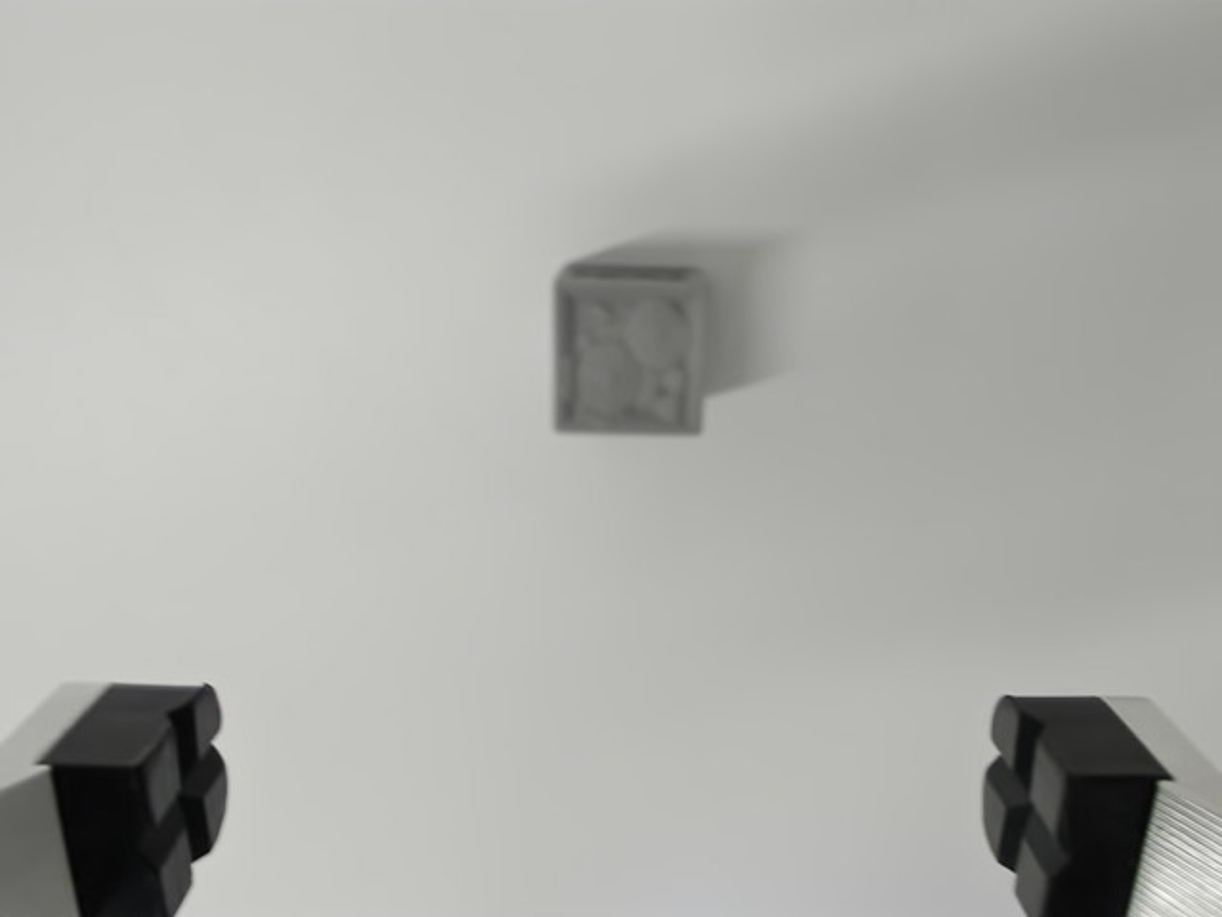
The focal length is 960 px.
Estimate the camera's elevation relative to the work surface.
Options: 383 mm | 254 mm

383 mm

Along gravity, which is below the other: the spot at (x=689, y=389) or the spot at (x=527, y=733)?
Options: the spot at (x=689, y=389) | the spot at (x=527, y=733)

the spot at (x=527, y=733)

